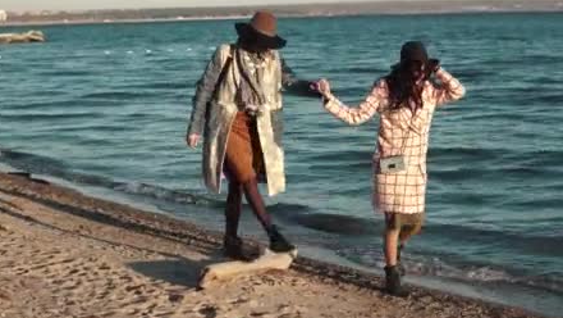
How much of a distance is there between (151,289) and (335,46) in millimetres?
57055

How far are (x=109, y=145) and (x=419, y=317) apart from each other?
34.0 feet

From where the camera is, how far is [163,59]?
4912cm

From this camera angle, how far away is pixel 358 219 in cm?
895

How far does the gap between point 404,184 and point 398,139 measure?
29 centimetres

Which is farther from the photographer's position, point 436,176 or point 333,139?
point 333,139

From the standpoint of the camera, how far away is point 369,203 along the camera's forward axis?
9785mm

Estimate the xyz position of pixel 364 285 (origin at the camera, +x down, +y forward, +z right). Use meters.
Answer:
(0.94, 6.20, 0.61)

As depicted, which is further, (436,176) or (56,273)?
(436,176)

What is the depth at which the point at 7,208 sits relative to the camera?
28.6ft

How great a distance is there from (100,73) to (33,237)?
30.2m

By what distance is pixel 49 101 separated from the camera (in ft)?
77.1

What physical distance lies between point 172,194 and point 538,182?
4.74 metres

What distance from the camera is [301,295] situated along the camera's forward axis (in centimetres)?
558

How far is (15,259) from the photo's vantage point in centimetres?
617

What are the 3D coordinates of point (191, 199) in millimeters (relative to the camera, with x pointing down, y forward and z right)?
(484, 10098, -1082)

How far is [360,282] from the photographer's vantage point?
20.6 feet

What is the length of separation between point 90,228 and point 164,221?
936 millimetres

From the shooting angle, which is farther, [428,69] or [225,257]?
[225,257]

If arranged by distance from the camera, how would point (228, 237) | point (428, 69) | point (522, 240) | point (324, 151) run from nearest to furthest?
point (428, 69), point (228, 237), point (522, 240), point (324, 151)

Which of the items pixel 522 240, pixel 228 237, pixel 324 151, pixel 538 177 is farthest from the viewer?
pixel 324 151

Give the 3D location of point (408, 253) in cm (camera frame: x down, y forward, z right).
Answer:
(86, 761, 117)

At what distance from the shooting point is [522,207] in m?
9.46
